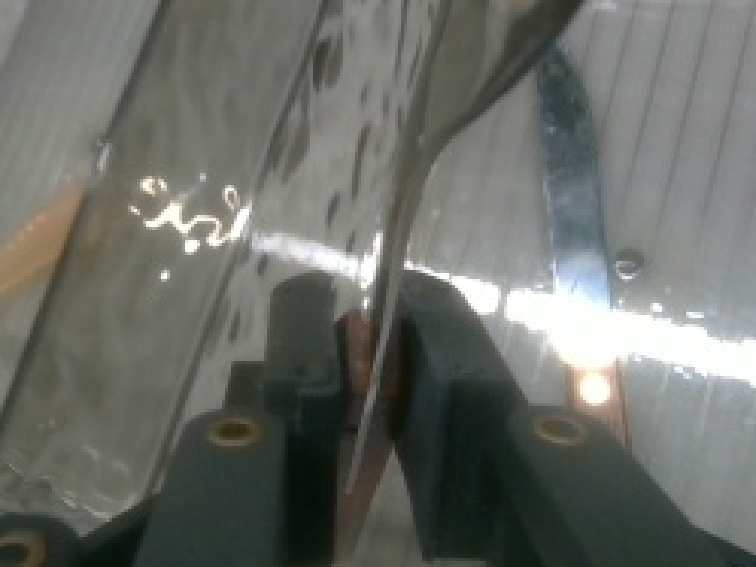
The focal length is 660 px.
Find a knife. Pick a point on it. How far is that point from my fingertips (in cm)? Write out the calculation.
Where the fingertips would meet: pixel (354, 317), depth ≈ 11.2 cm
Knife: pixel (569, 140), depth ≈ 19.7 cm
Ahead = object depth - fingertip depth = 19.7 - 11.2 = 8.5 cm
Right of the fingertips ≈ 7.1 cm
Down from the fingertips ≈ -4.8 cm
Total distance = sqrt(ahead^2 + right^2 + down^2) = sqrt(8.5^2 + 7.1^2 + (-4.8)^2) = 12.1 cm
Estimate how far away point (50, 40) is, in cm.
29.1
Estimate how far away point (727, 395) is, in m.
0.166
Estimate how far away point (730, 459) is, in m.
0.163
